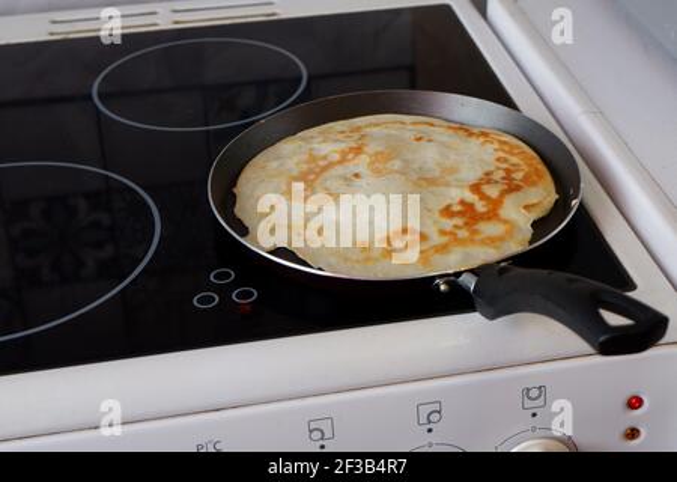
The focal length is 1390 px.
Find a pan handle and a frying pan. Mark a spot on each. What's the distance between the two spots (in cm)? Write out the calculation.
Pan handle: at (567, 306), depth ≈ 80.3 cm
Frying pan: at (480, 280), depth ≈ 85.7 cm
Difference across the image ≈ 4.7 cm
Depth difference = 85.7 − 80.3 = 5.4 cm
Straight-line distance = √(difference across the image² + depth difference²) = √(4.7² + 5.4²) = 7.2 cm
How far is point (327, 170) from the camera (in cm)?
101.4
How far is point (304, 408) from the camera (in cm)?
85.3
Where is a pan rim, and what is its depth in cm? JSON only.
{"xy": [391, 279], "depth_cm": 86.5}
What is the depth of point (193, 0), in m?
1.316
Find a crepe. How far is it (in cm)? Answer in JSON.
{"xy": [406, 166], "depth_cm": 101.3}
